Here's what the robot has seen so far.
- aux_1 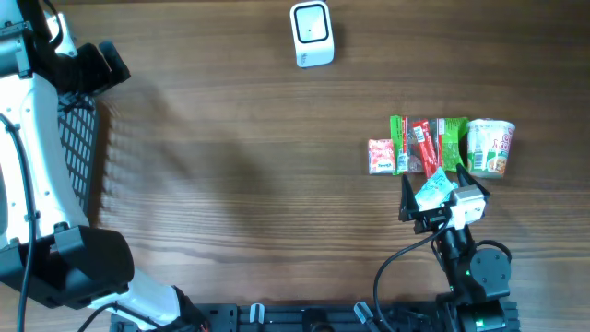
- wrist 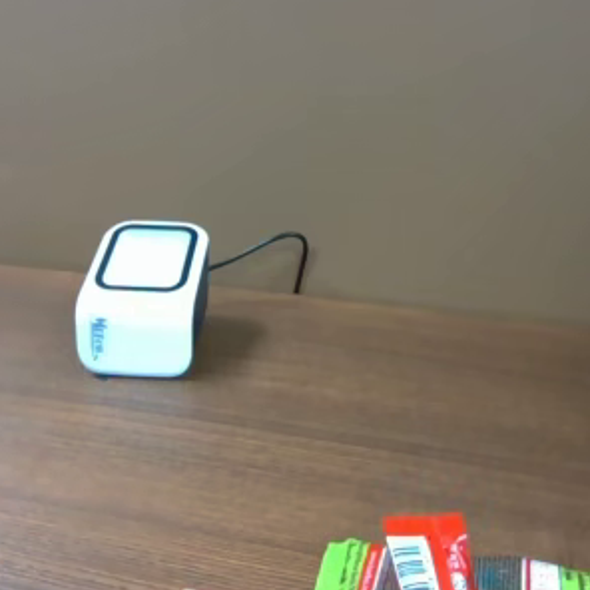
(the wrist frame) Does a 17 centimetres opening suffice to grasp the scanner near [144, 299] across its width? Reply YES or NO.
YES
